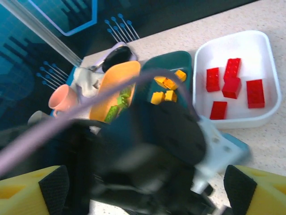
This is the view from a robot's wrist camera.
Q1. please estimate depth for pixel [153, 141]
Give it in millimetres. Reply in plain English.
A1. The range from the camera to pixel [153, 141] is 105 mm.

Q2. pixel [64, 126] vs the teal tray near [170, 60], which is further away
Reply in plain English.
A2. When pixel [64, 126] and the teal tray near [170, 60] are compared by camera distance, the farther is the teal tray near [170, 60].

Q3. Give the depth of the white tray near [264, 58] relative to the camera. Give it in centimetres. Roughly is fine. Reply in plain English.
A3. The estimated depth of the white tray near [264, 58] from the camera is 41 cm.

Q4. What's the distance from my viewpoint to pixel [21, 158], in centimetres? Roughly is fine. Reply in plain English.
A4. Relative to the camera, pixel [21, 158] sits at a depth of 12 cm.

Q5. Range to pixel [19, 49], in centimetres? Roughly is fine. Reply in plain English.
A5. The z-distance from the camera to pixel [19, 49] is 77 cm.

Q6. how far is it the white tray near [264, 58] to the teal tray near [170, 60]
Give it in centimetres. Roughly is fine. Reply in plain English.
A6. The distance from the white tray near [264, 58] to the teal tray near [170, 60] is 25 cm.

